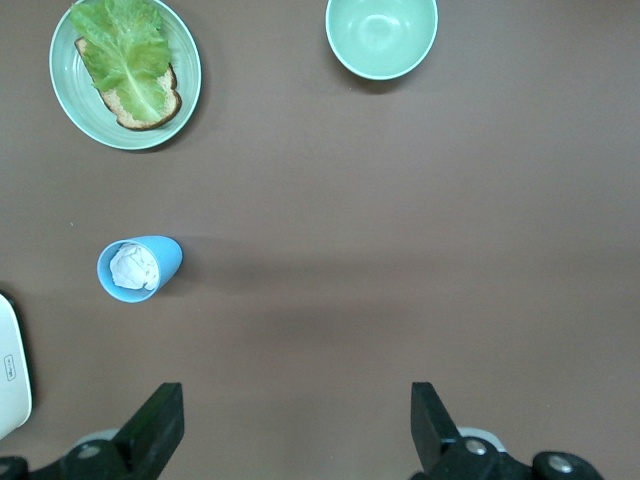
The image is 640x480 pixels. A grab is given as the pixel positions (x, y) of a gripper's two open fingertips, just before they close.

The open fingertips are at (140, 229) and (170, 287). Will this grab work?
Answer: Yes

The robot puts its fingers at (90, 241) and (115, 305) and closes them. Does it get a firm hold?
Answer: No

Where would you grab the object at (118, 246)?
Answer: [[136, 231], [168, 288]]

